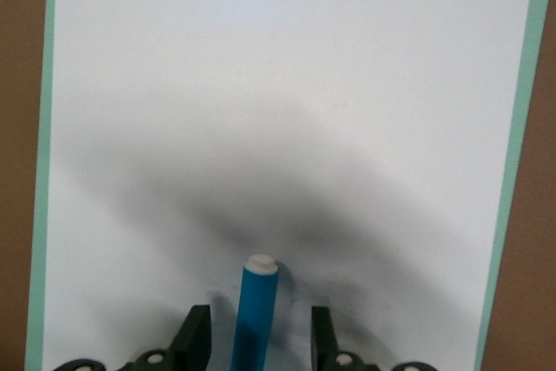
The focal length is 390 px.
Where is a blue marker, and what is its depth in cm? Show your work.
Position in the image: (251, 338)
Edge pixels: (234, 339), (268, 344)
Span in pixels = sqrt((268 - 234)^2 + (344 - 339)^2) = 34 px
Actual span ≈ 1.5 cm
Depth = focal length * actual span / span in pixels = 390 * 1.5 / 34 = 17.2 cm
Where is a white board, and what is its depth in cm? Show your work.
Position in the image: (286, 98)
Edge pixels: (37, 169), (511, 196)
Span in pixels = sqrt((511 - 37)^2 + (196 - 169)^2) = 475 px
Actual span ≈ 22.3 cm
Depth = focal length * actual span / span in pixels = 390 * 22.3 / 475 = 18.3 cm
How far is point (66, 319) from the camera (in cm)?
18.7
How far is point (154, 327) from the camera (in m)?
0.186
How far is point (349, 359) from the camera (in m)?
0.115
